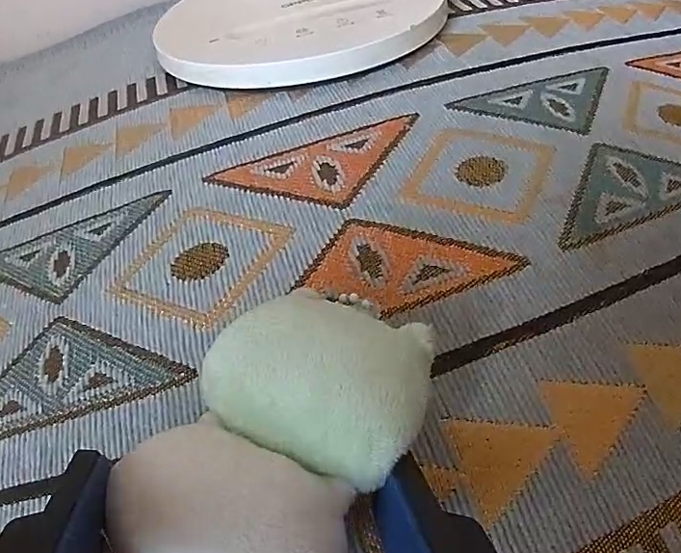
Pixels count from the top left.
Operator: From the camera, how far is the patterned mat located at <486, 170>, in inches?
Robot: 7.8 inches
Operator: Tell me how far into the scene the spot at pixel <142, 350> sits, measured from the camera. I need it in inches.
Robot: 6.4 inches
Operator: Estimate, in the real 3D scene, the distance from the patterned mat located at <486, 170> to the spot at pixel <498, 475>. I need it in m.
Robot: 0.110 metres
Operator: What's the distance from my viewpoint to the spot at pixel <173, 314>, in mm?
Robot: 170 millimetres
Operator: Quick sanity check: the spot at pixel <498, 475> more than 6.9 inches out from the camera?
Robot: no
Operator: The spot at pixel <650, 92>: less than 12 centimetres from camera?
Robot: no
